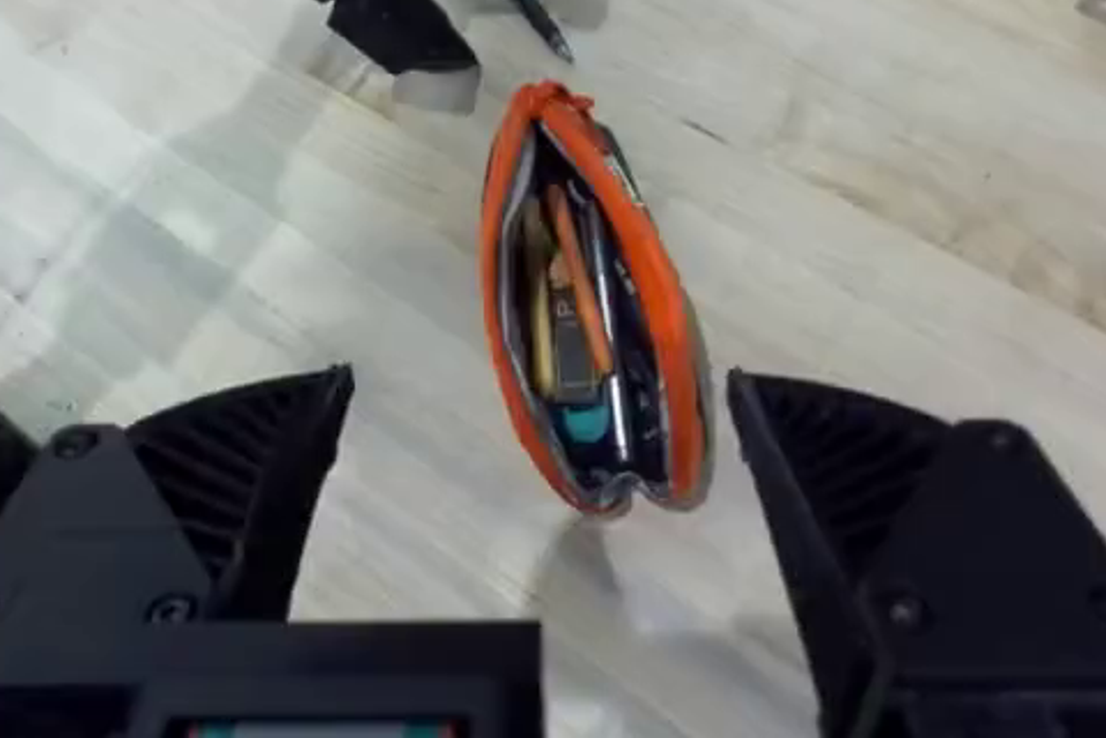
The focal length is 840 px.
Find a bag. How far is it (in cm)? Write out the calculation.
Pixel: (591, 300)
Edges: (537, 84), (629, 498)
Size in the image = sqrt((629 - 537)**2 + (498 - 84)**2) = 424 px
Real size ~ 21.3 cm
Distance from the camera = focal length * real size / size in the image = 840 * 21.3 / 424 = 42.2 cm
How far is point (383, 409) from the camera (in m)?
0.484
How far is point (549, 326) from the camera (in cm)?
43.7
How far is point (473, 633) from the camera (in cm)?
10.1
